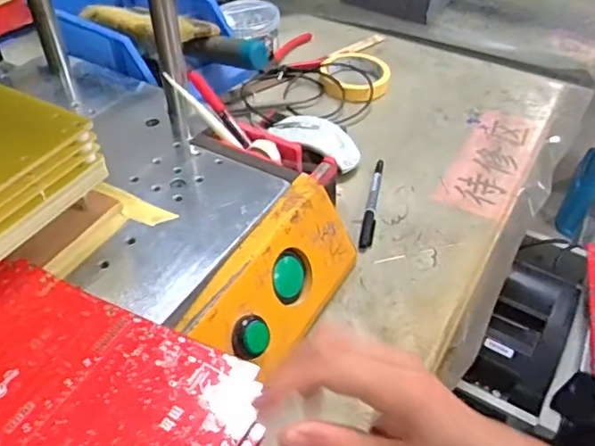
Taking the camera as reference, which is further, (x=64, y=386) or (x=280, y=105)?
(x=280, y=105)

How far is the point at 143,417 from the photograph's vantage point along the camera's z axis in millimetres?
333

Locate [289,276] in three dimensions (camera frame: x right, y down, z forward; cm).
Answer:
(-0.7, 4.6, 47.8)

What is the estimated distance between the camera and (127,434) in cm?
32.6

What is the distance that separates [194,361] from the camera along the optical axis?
14.22 inches

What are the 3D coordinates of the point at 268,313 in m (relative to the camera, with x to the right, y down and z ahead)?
(-0.023, 0.072, 0.444)

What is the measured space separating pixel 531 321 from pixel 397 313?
0.761 ft

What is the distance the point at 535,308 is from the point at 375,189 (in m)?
0.238

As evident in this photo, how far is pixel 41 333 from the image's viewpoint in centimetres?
36.5

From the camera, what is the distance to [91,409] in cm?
33.4

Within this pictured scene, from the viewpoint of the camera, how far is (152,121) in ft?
1.871

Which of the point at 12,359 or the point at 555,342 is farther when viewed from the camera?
the point at 555,342

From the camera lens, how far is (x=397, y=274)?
20.98 inches

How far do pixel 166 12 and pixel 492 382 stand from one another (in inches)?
20.28

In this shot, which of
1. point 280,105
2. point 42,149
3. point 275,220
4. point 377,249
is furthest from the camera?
point 280,105

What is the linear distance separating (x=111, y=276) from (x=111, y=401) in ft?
0.372

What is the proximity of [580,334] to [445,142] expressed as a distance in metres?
0.268

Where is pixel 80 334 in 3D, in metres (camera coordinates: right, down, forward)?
(-0.142, 0.073, 0.366)

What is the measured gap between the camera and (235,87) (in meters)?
0.753

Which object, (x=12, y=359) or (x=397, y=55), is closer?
(x=12, y=359)

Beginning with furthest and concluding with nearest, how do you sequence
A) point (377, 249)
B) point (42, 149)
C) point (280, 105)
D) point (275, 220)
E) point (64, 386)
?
point (280, 105) → point (377, 249) → point (275, 220) → point (42, 149) → point (64, 386)

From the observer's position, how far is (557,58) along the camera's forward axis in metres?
0.860

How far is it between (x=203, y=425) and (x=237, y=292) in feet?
0.375
